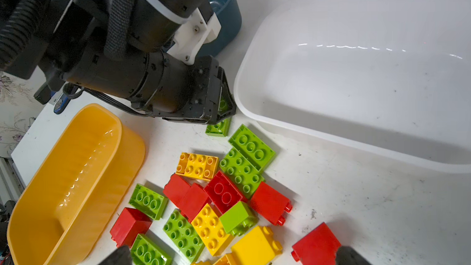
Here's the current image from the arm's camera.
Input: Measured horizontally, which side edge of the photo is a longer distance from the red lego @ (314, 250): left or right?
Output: left
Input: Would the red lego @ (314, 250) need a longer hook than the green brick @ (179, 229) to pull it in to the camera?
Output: no
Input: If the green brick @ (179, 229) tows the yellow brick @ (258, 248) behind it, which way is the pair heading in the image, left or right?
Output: left
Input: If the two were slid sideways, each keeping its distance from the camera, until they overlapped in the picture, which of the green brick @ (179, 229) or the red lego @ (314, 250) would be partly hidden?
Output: the green brick
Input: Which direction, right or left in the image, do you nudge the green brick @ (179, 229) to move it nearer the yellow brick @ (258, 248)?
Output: right
